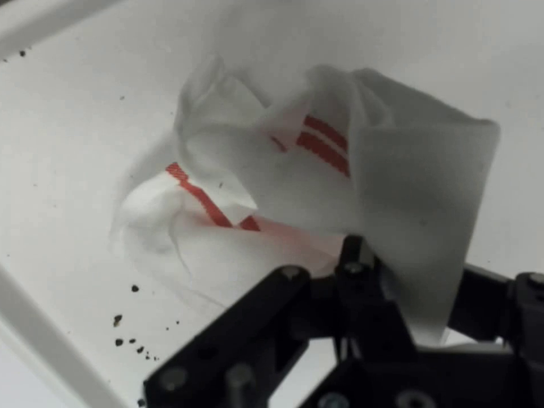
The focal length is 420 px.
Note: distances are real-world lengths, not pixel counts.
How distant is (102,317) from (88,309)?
0.01 metres

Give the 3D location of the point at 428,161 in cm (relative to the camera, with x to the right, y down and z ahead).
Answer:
(5.1, -1.4, 13.2)

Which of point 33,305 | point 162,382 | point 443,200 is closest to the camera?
point 162,382

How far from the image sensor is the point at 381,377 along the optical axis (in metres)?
0.08

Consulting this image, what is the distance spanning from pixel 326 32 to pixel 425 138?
0.505ft

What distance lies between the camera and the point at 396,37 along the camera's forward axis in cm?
26.1

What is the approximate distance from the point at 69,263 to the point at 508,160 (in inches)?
12.76

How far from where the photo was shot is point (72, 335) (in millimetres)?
324

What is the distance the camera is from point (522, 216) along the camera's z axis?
31.6 cm

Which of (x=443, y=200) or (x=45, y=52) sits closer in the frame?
(x=443, y=200)

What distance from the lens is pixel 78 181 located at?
27.9 centimetres

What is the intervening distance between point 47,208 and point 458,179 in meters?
0.26

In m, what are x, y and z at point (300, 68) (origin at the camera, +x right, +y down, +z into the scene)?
(0.018, -0.086, 0.264)

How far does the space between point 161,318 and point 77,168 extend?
12.8 centimetres

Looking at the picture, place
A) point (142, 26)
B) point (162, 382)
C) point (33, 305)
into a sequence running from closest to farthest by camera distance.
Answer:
1. point (162, 382)
2. point (142, 26)
3. point (33, 305)

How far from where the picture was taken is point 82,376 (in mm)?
335

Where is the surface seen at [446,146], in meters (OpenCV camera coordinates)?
(0.056, -0.018, 0.130)

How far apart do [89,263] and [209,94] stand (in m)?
0.15

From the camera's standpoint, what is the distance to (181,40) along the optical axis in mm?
254

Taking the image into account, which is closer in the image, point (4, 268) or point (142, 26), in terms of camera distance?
point (142, 26)

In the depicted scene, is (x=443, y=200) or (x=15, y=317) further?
(x=15, y=317)

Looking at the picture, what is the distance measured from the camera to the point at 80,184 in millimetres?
280

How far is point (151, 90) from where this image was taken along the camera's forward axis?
26.3 centimetres
